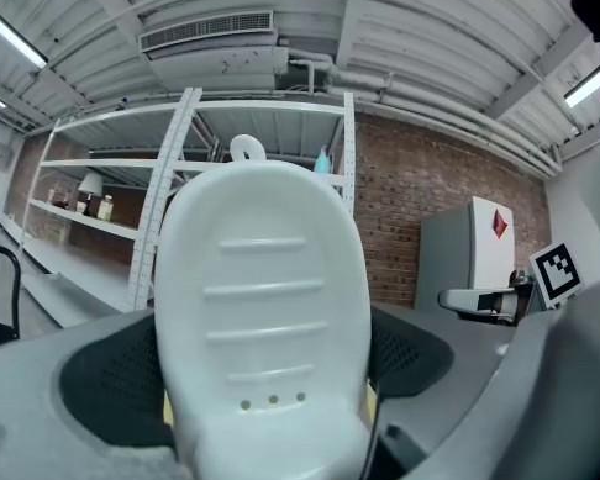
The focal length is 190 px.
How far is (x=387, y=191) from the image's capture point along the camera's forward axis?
4.969 ft

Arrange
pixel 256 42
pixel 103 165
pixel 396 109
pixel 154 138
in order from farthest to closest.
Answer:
pixel 396 109
pixel 154 138
pixel 256 42
pixel 103 165

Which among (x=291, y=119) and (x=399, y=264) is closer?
(x=291, y=119)

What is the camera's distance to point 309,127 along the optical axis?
40.71 inches

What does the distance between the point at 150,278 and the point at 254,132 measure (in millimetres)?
1115

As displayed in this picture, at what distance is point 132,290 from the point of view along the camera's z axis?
0.701m

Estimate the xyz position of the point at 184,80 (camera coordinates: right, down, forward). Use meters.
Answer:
(-1.044, -1.513, 1.150)

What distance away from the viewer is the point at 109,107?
139.2 cm

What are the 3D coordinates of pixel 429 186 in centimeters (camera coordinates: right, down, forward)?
(121.3, -45.0, 156.2)

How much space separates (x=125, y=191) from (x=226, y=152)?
1.146 m

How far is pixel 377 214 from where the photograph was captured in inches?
58.59

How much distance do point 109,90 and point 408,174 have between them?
387.4cm

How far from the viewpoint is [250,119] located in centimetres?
96.1

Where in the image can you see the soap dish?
(264,301)

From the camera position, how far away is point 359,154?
5.010 feet

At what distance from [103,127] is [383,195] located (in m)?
2.501

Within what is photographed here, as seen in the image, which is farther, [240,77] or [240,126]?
[240,77]

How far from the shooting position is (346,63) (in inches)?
46.13
